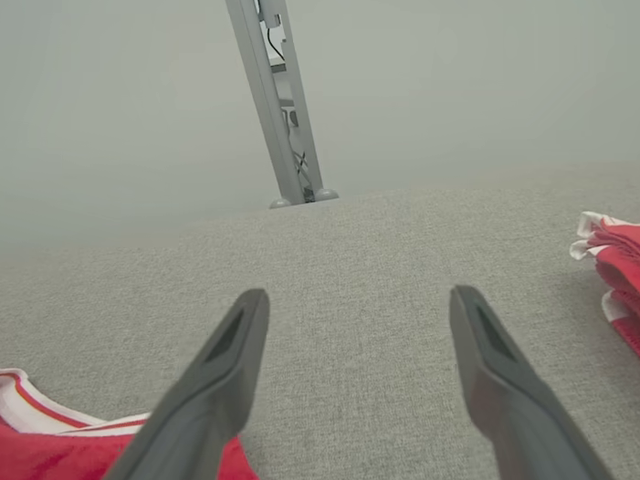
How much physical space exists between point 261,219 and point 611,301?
11.88 inches

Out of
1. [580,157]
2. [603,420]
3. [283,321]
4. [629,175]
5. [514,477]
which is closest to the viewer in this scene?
[514,477]

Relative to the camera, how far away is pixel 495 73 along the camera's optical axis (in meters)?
0.657

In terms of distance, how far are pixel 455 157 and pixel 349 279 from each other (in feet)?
1.610

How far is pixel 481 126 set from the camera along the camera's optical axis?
2.294 feet

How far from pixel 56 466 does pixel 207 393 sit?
0.157 m

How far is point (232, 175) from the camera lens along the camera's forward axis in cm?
73.7

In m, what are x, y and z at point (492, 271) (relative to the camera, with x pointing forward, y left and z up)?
(0.291, -0.114, -0.021)

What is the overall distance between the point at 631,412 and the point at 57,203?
0.804 metres

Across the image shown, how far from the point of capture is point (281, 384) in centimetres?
23.9

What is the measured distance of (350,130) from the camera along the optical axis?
708 mm

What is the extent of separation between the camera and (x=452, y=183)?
43.9 centimetres

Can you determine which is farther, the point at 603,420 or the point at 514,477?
the point at 603,420

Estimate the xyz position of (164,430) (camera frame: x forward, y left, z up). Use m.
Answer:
(0.068, 0.023, -0.029)

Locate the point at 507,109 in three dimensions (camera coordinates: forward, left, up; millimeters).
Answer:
(684, -287, 200)

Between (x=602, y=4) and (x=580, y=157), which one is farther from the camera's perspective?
(x=580, y=157)

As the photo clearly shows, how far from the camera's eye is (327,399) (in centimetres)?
22.5

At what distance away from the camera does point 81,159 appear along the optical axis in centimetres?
71.4

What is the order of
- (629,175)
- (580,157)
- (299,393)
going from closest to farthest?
(299,393) → (629,175) → (580,157)

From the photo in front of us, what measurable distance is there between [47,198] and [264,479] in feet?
2.310

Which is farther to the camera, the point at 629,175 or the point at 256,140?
the point at 256,140

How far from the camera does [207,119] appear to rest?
0.689 meters

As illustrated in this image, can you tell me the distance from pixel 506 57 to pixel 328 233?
454mm
